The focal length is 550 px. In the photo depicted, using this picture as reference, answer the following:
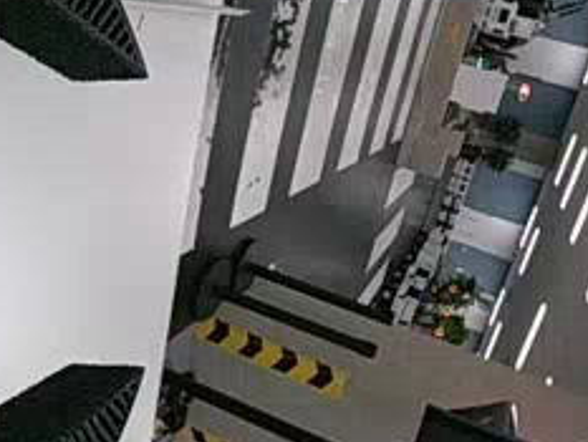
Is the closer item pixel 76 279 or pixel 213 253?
pixel 76 279

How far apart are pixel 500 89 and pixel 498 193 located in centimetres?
685.7

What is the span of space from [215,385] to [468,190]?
1329.3cm

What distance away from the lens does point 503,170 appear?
47.477 feet

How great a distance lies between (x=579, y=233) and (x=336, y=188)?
520.8 cm

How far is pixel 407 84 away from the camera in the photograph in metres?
5.635

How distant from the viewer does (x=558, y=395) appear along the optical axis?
287.8cm

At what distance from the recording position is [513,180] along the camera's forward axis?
14450mm

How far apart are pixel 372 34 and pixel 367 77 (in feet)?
1.148

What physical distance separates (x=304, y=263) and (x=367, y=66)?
157.6cm

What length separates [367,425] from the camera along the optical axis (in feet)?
8.486

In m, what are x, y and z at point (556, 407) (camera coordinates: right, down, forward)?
(1.381, 0.984, 2.754)

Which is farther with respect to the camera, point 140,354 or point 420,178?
point 420,178

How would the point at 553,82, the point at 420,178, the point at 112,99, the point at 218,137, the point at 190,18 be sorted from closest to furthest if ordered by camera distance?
the point at 112,99 < the point at 190,18 < the point at 218,137 < the point at 420,178 < the point at 553,82

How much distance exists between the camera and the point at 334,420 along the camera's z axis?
2.647m

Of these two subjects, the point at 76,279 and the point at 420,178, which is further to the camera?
the point at 420,178

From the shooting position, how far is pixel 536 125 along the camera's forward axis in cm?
1392.2

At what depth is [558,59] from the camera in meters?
13.394

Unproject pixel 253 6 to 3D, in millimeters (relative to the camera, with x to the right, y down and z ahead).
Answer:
(-159, -878, 2258)

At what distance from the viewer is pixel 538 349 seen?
25.150 feet

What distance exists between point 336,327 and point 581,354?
3.786m

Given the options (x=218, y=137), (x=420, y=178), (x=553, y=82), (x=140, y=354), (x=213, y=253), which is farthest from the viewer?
(x=553, y=82)

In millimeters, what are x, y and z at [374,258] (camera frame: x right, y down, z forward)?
(1163, 539, 7724)
